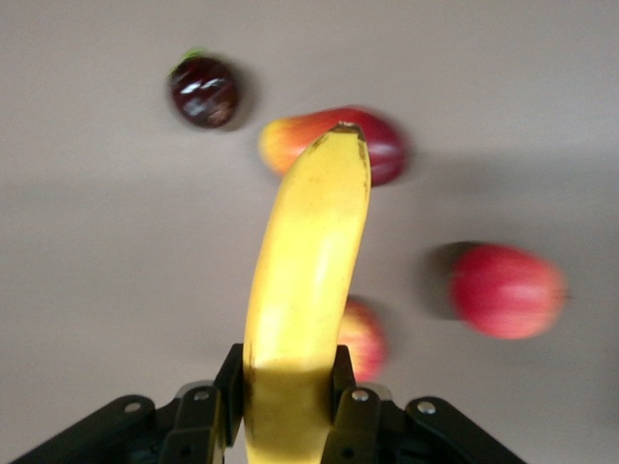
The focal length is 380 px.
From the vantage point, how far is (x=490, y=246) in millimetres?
316

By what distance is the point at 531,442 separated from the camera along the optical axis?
377mm

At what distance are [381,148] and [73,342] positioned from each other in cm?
39.4

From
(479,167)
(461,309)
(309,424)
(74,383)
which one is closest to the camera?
(309,424)

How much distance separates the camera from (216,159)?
357 mm

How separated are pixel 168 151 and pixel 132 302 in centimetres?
16.5

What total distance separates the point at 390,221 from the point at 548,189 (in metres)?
0.140

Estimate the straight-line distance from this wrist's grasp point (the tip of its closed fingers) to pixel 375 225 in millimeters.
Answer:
213

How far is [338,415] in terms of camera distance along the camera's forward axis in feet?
0.350

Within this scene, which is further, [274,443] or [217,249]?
[217,249]

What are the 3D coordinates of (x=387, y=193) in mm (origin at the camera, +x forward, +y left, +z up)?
(345, -69, 39)

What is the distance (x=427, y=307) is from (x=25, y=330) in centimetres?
44.2

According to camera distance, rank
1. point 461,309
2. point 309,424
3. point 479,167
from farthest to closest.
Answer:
1. point 479,167
2. point 461,309
3. point 309,424

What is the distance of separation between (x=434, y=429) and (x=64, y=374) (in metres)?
0.469

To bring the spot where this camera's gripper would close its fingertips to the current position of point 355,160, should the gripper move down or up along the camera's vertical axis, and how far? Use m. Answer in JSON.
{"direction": "up", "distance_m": 0.090}

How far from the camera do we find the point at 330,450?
0.087 metres

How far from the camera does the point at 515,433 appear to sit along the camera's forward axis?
377 mm

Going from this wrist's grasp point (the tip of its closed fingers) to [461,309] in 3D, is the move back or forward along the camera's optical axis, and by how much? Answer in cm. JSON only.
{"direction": "forward", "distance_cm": 14.4}

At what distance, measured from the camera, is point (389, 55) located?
322 millimetres

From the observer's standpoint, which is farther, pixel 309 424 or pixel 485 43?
pixel 485 43

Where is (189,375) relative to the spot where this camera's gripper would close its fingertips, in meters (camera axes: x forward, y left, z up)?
(0.243, 0.124, -0.090)

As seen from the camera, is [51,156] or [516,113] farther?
[51,156]

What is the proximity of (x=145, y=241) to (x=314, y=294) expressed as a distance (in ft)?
0.994

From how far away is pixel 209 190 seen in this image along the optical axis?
1.194ft

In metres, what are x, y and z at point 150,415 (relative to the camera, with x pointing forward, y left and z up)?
(0.109, 0.048, -0.053)

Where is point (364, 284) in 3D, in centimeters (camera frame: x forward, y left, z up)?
(36.5, -5.0, -4.7)

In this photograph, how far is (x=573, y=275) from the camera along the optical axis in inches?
13.37
